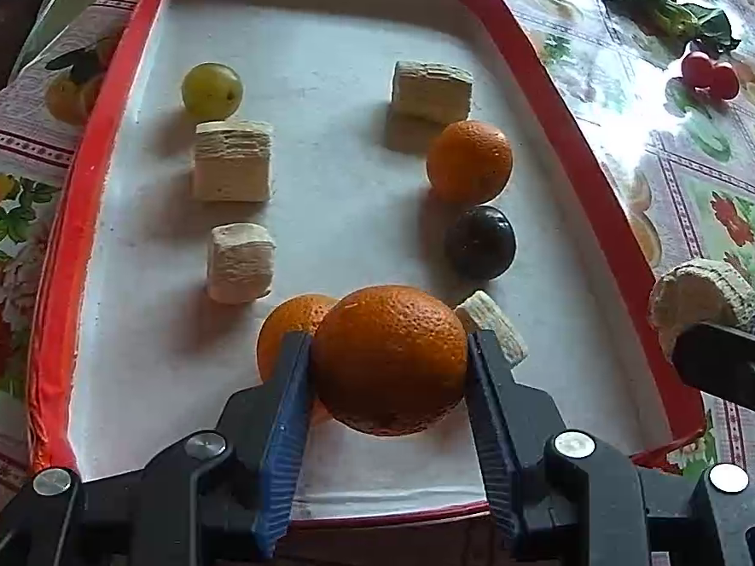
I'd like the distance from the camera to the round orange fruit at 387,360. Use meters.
0.102
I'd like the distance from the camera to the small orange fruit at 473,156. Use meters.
0.202
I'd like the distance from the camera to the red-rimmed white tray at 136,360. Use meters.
0.145
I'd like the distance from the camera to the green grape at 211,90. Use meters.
0.206
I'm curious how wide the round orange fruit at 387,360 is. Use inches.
1.3
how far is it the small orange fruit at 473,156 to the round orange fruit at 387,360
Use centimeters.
11.7
